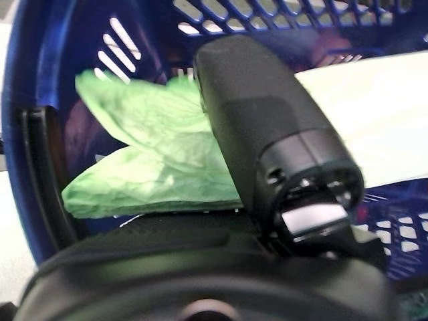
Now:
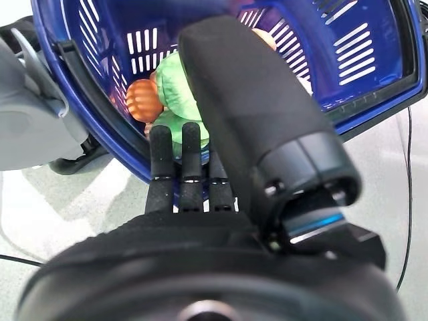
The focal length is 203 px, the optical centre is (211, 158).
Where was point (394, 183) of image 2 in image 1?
out of view
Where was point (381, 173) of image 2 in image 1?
out of view
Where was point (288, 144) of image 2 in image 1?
moved
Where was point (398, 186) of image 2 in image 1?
out of view
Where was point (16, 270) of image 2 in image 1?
out of view
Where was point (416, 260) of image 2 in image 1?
out of view
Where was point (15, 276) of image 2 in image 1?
out of view
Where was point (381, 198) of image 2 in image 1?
out of view
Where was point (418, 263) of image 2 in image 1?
out of view
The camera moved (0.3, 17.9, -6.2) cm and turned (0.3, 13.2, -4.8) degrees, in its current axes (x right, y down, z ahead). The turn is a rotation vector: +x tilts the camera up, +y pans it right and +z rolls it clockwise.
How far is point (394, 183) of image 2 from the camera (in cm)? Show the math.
In image 1: out of view, so can't triangulate
Estimated depth ~ 71.1 cm
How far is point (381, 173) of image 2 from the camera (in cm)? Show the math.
In image 1: out of view, so can't triangulate
Estimated depth ~ 69.6 cm
